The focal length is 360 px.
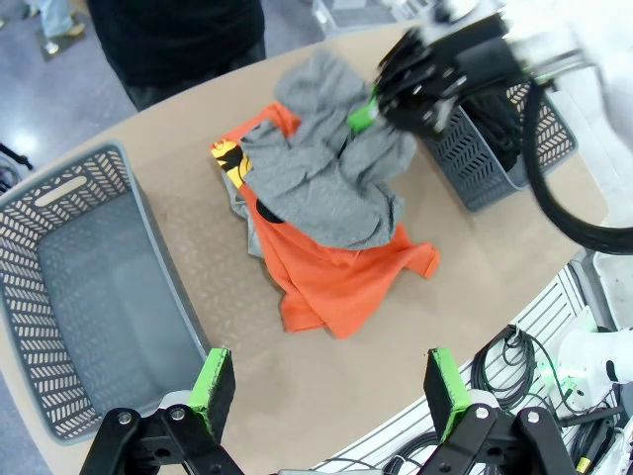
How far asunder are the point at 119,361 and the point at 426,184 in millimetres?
531

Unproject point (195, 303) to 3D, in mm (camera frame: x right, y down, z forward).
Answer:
(-161, 88, 458)

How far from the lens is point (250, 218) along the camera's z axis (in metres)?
0.46

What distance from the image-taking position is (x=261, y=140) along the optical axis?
433 millimetres

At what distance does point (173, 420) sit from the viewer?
0.284ft

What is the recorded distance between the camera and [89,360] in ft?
1.34

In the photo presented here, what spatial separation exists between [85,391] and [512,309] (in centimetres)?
66.9

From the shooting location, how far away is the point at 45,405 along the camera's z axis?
0.29m

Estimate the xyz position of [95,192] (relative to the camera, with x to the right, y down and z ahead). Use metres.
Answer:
(-0.302, -0.062, 0.426)

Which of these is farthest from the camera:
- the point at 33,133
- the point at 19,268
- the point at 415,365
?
the point at 33,133

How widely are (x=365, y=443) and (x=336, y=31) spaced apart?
1719mm

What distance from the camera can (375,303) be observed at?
454 mm

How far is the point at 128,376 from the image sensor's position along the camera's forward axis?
0.41 metres

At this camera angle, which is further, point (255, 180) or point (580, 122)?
point (580, 122)

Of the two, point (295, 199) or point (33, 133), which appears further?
point (33, 133)

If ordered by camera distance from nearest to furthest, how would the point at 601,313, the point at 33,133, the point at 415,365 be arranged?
the point at 415,365 < the point at 33,133 < the point at 601,313

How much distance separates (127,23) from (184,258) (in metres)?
0.42

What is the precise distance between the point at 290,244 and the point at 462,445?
0.37 metres

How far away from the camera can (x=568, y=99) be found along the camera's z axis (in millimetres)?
1382

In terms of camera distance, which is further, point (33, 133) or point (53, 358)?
point (33, 133)

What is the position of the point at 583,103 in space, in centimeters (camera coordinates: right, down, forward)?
(130.1, -65.3, 130.9)

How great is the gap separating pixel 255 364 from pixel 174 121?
1.266 ft

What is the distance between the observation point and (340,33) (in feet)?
5.17
